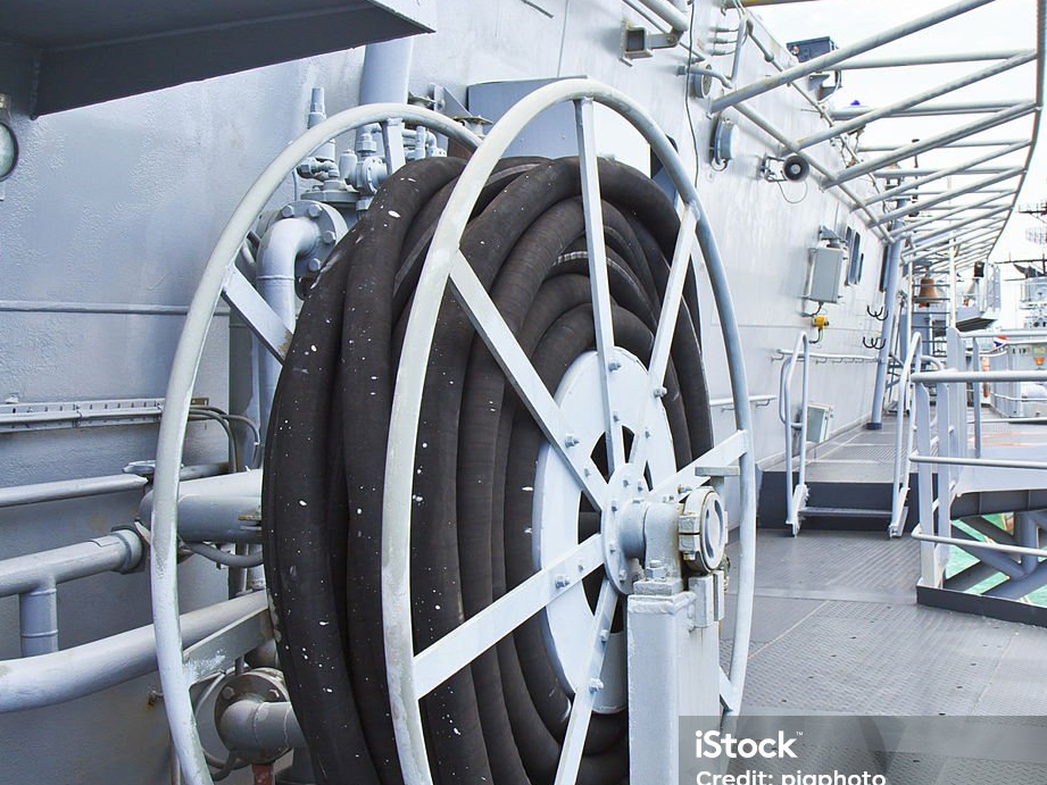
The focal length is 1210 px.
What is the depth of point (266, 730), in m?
3.045
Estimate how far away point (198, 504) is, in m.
2.377
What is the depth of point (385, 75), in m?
3.824
